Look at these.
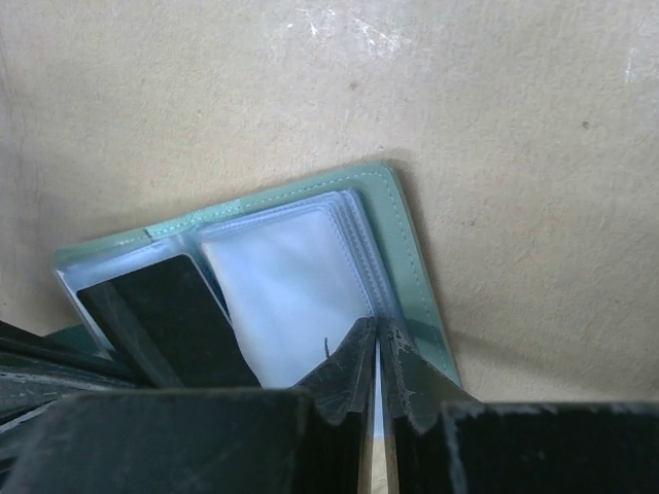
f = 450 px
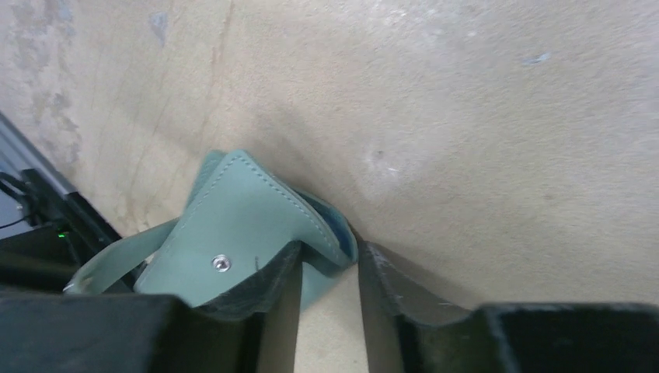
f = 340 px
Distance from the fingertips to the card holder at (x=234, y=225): 4 cm.
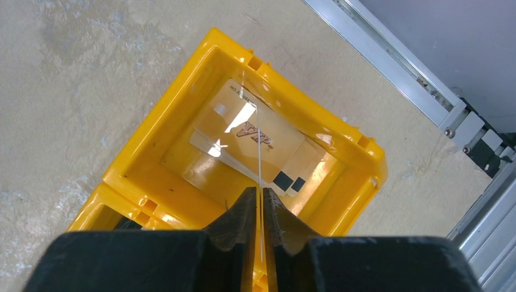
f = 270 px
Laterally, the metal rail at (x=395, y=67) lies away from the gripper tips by 14 cm right.
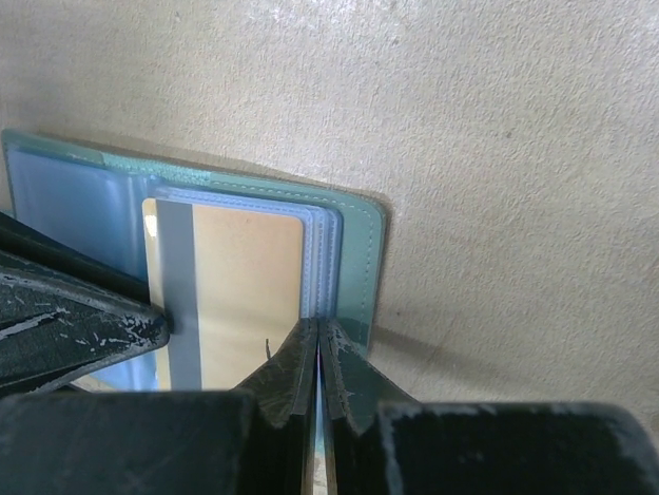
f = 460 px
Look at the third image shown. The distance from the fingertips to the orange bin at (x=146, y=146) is 8 cm.
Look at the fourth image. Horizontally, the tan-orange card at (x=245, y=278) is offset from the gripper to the left.
